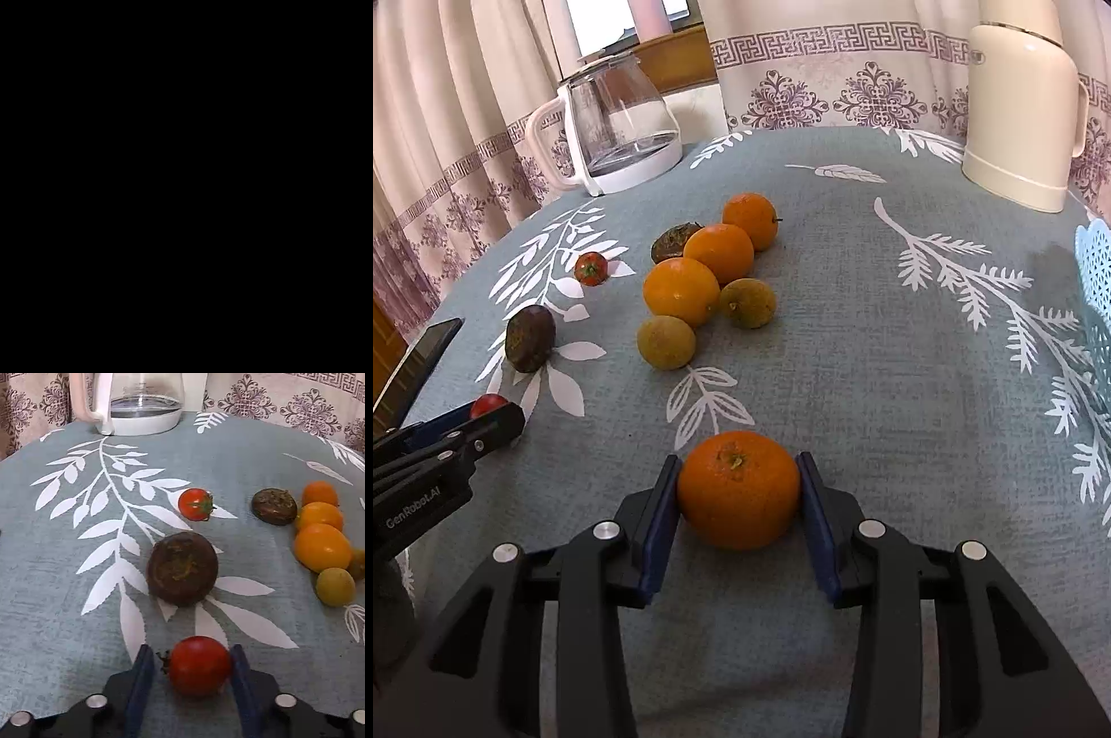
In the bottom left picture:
Would a ruler show the small tomato located at <196, 504> as wider than 40 millimetres? Return JSON.

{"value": false}

Which object has the greater depth, the red tomato located at <200, 665> or the small tomato located at <196, 504>? Return JSON.

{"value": "small tomato"}

What depth would a depth sensor at the camera report for the dark brown fruit located at <183, 568> in millimetres? Return JSON.

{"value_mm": 142}

